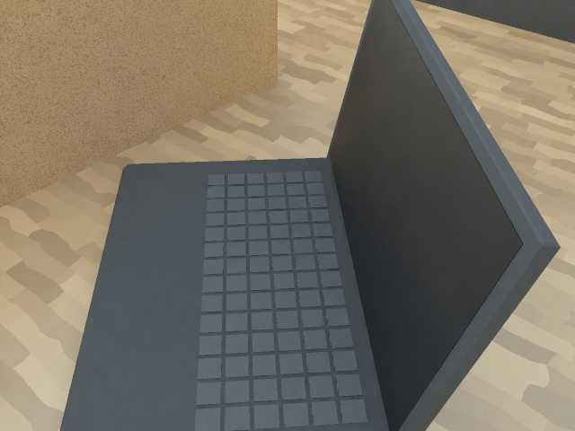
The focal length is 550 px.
Question: Which is the closer of the two, the spot at 260,61 or the laptop at pixel 314,267? Use a full sentence.
Answer: In the comparison between the spot at 260,61 and the laptop at pixel 314,267, the closer to the camera is the laptop at pixel 314,267.

Question: Which is the closer of the two, the spot at 302,153 or the spot at 180,322? Use a full sentence.
Answer: In the comparison between the spot at 302,153 and the spot at 180,322, the closer to the camera is the spot at 180,322.

Question: Which is the closer of the two, the spot at 364,380 or the spot at 166,230? Use a full sentence.
Answer: In the comparison between the spot at 364,380 and the spot at 166,230, the closer to the camera is the spot at 364,380.

Question: What distance is the spot at 162,224 from the camera at, in centimeters? Use a full sentence.
Answer: The picture puts the spot at 162,224 at a depth of 48.7 cm.

